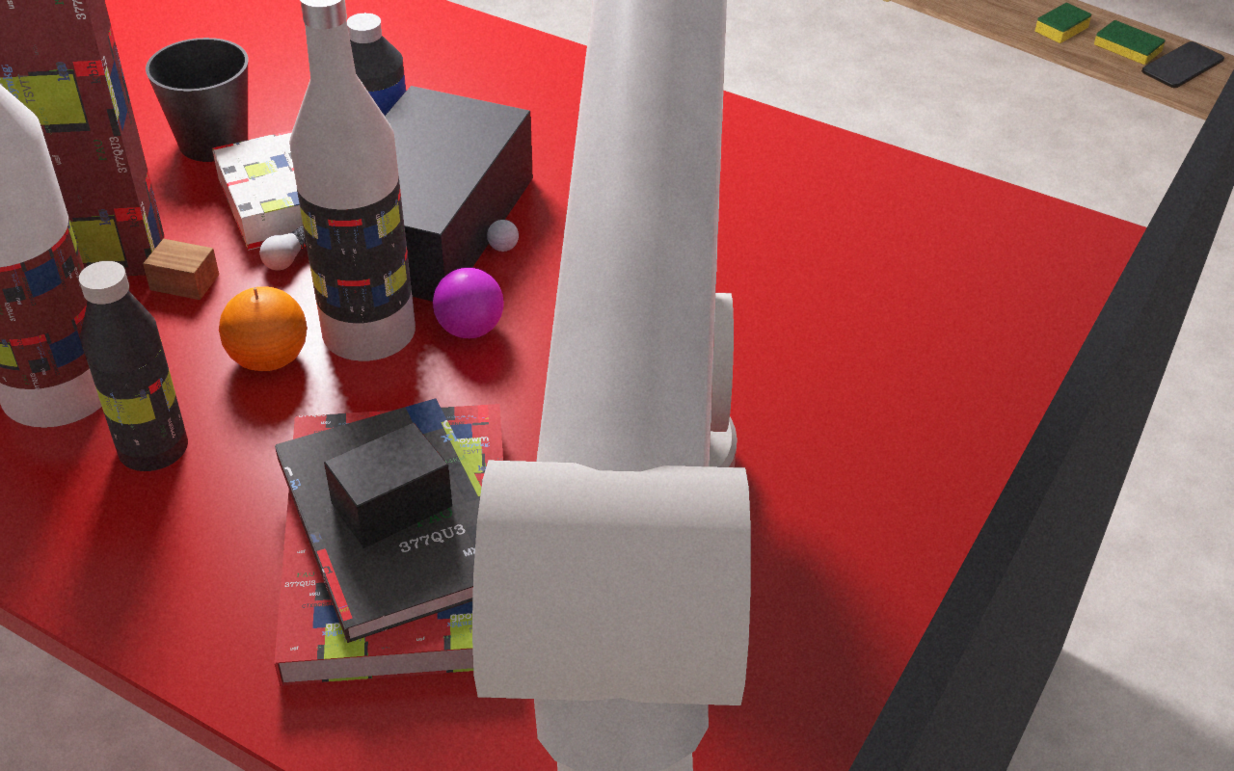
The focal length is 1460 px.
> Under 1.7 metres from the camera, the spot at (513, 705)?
yes
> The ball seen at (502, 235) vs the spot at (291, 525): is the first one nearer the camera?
no
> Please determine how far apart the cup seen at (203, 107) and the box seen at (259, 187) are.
A string stretched from the cup seen at (203, 107) to the box seen at (259, 187) would measure 0.10 metres.
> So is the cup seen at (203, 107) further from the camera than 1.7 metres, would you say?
no
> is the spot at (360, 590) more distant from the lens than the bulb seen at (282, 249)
no
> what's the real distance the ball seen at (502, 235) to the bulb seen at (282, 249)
A straight line from the ball seen at (502, 235) to the bulb seen at (282, 249) would be 0.19 metres long.
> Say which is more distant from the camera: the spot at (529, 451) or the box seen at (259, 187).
Of the spot at (529, 451) and the box seen at (259, 187), the more remote from the camera is the box seen at (259, 187).
